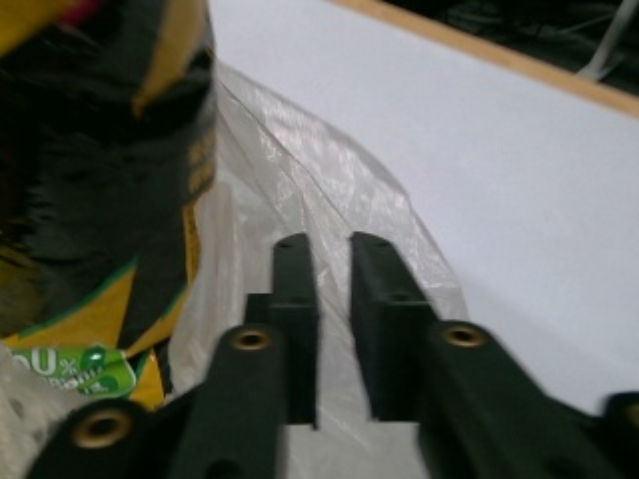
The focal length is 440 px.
The spot at (472, 176) sits 26.1 cm from the camera.
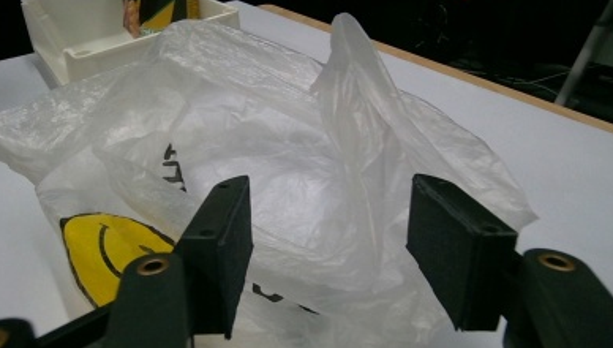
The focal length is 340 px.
The spot at (389, 135) sits 14.8 cm from the camera.
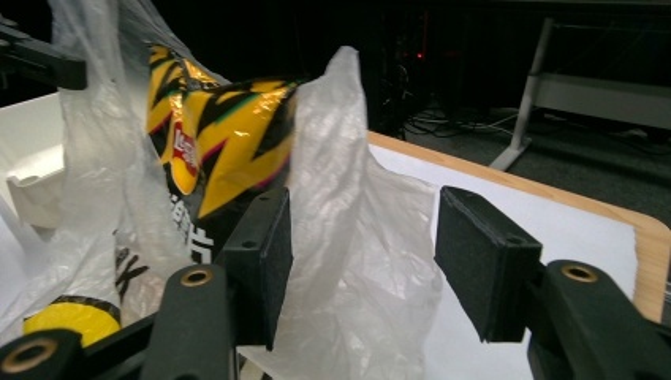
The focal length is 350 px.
The spot at (426, 140) sits 184.3 cm from the camera.
